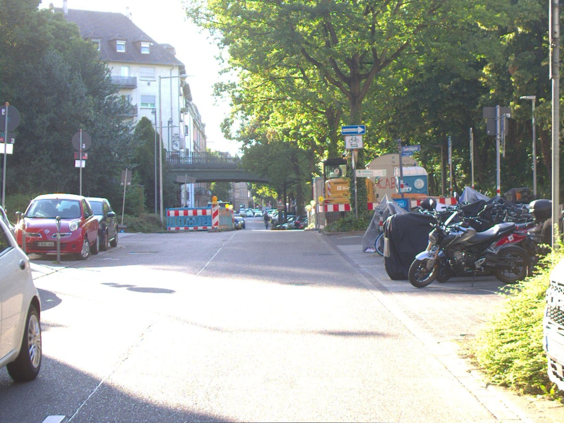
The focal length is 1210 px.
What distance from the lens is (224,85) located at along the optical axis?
55.4 metres

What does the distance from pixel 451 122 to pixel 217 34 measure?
1347 inches

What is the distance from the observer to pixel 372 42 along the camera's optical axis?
4224cm

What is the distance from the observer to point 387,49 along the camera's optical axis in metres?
36.4

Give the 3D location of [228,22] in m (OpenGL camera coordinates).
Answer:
(-1.84, 6.45, -41.53)

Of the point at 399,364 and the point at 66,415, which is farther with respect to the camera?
the point at 399,364

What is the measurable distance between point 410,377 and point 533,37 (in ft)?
135

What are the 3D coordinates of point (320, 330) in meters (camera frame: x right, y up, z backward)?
(0.42, -1.28, -13.18)

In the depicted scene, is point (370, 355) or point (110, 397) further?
point (370, 355)

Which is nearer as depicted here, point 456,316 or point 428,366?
point 428,366

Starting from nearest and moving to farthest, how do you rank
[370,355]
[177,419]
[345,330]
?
[177,419] < [370,355] < [345,330]

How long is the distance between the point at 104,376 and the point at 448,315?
6.04 m

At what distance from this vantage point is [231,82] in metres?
55.2

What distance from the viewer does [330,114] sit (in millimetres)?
58545

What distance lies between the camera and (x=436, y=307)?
15.9 metres

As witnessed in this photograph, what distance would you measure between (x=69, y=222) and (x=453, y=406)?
18948mm

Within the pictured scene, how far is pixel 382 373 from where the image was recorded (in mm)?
10170

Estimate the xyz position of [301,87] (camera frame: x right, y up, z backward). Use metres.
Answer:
(0.79, 5.15, -50.34)

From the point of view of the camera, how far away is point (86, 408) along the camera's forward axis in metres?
8.49

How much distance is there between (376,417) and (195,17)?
31960 millimetres

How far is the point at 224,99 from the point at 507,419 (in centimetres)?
4779

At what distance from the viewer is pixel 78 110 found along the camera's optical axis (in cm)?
5624

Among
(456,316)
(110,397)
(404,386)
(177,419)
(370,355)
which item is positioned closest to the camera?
(177,419)
